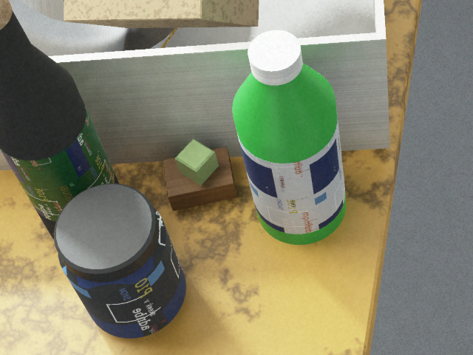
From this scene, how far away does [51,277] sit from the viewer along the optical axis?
727mm

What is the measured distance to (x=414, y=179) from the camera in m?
1.790

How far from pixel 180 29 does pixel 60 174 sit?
22.1 centimetres

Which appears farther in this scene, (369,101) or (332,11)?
(332,11)

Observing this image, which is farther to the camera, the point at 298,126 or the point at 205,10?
the point at 205,10

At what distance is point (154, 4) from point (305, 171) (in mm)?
146

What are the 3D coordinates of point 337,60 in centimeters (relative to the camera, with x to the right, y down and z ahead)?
(6.4, -7.5, 66.4)

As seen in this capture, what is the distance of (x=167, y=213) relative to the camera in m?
0.742

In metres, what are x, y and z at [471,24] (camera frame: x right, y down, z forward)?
(0.441, -0.287, 1.956)

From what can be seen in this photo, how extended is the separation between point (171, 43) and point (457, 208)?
1027 mm

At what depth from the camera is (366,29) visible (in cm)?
80.4

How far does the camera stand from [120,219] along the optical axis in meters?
0.632

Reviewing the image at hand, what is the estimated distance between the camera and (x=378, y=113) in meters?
0.711

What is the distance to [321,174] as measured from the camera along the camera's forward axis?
65.0 cm

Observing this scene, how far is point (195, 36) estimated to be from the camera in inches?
32.49

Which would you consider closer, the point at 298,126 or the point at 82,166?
the point at 298,126

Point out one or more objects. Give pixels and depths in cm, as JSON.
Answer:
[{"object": "jar", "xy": [120, 260], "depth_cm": 61.6}]

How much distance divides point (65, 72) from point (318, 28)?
249 millimetres
